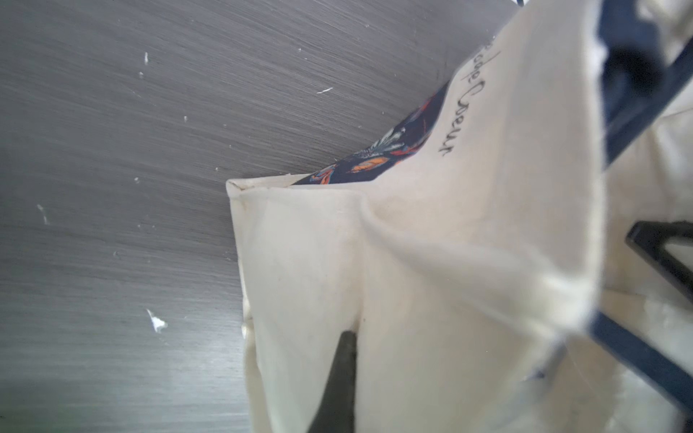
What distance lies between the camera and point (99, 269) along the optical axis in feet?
0.692

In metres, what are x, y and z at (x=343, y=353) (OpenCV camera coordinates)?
(-0.003, 0.044, 0.078)

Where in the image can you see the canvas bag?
(449,261)

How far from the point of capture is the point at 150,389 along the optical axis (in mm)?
211

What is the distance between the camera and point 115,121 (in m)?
0.230

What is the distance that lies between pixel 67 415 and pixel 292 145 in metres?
0.288

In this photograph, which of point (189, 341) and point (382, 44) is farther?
point (382, 44)

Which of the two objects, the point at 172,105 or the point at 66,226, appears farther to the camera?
the point at 172,105

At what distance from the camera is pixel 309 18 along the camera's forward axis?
318 mm

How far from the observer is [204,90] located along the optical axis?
26.1cm

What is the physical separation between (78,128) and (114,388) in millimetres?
216

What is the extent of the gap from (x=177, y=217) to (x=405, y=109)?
31.1 cm

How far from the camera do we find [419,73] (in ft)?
1.227

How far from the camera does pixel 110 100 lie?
9.08 inches

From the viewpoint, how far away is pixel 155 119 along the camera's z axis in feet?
0.792

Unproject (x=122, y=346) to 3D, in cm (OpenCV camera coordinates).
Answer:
(-19.9, 11.2, 20.9)

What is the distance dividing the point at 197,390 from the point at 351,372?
0.785 feet
